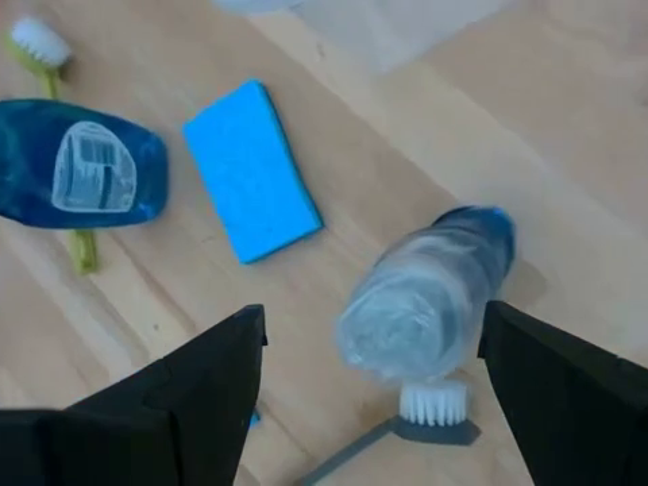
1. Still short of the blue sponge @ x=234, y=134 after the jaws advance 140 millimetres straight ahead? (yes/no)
Yes.
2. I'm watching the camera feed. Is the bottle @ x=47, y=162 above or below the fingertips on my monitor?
Above.
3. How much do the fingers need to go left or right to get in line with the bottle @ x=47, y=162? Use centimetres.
16.3 centimetres to the left.
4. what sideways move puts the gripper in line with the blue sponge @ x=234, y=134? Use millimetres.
71 millimetres to the left.
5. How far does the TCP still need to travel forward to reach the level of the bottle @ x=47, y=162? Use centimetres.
14.1 centimetres.
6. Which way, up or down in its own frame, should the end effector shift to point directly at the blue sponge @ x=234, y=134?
Up.
